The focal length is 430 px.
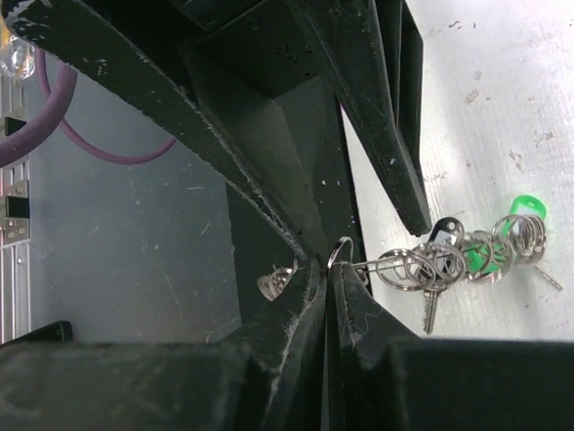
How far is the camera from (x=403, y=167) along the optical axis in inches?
5.07

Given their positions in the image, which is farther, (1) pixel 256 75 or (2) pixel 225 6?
(1) pixel 256 75

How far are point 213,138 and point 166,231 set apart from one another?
1.198ft

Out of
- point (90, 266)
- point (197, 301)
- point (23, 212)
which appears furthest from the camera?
point (23, 212)

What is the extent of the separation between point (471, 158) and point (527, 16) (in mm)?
110

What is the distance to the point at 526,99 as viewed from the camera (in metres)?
0.28

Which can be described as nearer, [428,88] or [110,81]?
[110,81]

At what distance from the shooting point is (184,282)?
1.503 feet

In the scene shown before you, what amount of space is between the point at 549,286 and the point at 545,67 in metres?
0.15

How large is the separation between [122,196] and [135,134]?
0.08 m

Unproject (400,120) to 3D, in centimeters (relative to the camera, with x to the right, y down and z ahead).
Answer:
(4.2, -3.5, 15.3)

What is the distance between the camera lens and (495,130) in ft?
0.96

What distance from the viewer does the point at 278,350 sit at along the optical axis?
0.241 ft

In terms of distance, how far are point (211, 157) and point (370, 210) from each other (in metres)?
0.23

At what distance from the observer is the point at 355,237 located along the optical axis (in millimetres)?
351

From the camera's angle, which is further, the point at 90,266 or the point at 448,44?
the point at 90,266

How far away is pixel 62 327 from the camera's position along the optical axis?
0.57 metres

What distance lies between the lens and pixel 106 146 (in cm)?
56.4

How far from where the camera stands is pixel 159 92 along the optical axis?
0.13 m

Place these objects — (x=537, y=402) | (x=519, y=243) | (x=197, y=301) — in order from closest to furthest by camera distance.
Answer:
(x=537, y=402) < (x=519, y=243) < (x=197, y=301)

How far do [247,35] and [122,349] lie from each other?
0.13 m

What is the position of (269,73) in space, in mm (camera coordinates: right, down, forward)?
(-6, -55, 165)

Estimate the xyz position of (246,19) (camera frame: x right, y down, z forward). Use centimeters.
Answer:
(-1.3, -6.3, 13.8)
